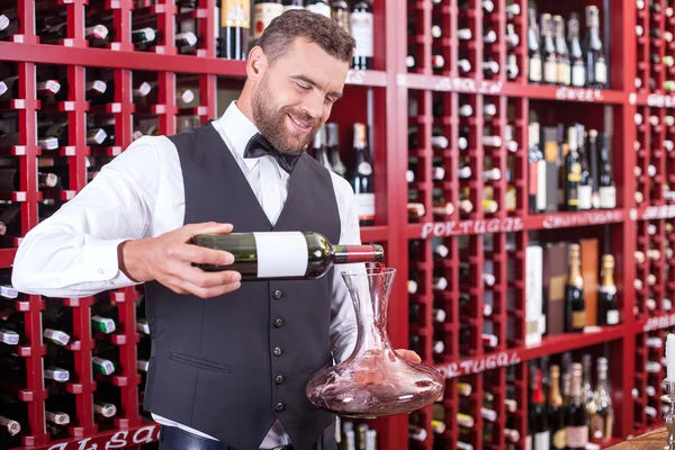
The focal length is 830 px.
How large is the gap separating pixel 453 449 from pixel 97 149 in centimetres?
172

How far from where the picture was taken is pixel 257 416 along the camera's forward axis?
5.58 feet

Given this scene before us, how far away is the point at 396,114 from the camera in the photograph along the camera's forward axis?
280 centimetres

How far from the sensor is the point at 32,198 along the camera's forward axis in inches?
78.7

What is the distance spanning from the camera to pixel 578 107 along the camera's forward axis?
3895 mm

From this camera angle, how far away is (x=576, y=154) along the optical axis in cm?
363

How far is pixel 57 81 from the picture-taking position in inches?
85.7

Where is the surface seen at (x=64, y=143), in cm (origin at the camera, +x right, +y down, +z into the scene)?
(-74, -22, 223)

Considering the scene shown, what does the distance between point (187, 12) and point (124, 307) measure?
2.82 feet

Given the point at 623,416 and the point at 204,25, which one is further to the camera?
the point at 623,416

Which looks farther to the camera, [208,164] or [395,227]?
[395,227]

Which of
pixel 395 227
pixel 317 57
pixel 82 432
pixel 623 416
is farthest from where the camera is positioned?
pixel 623 416

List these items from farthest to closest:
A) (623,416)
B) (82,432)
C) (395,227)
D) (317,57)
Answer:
(623,416), (395,227), (82,432), (317,57)

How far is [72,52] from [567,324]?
2414mm

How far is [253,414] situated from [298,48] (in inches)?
30.2

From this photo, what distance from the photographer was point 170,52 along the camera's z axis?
223cm

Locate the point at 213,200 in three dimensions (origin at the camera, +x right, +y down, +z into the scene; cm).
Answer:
(-26, -5, 172)

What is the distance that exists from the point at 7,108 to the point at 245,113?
63cm

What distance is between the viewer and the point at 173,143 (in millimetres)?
1752

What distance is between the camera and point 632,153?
12.2 feet

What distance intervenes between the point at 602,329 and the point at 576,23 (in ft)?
4.45

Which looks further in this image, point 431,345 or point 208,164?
point 431,345

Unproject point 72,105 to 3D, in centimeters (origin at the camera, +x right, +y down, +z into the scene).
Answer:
(-66, -30, 206)
